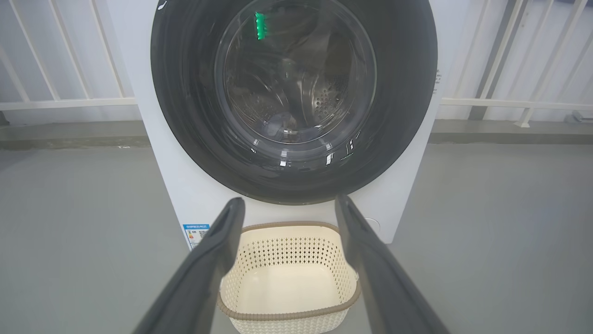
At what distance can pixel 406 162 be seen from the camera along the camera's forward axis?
515 mm

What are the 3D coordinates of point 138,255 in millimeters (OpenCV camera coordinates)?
(-458, 270, 640)

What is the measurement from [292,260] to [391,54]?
0.528 metres

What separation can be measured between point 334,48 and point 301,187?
0.900 feet

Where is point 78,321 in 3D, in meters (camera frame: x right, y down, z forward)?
(-0.499, 0.364, 0.483)

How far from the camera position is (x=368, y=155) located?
455 millimetres

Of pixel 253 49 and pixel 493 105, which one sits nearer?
pixel 253 49

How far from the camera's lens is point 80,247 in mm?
655

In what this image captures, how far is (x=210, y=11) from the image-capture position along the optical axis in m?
0.337

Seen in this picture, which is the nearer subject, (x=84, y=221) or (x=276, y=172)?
(x=276, y=172)

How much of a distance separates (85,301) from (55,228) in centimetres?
36.7

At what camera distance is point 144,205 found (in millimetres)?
822

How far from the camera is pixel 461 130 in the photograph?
131.0 cm

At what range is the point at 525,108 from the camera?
1.311 metres

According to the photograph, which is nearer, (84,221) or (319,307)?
(319,307)

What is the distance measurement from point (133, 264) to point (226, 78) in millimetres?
582

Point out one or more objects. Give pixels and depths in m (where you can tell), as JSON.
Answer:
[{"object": "glass bowl", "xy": [297, 79]}, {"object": "clothes", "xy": [281, 124], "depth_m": 0.481}]

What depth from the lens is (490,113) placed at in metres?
1.375
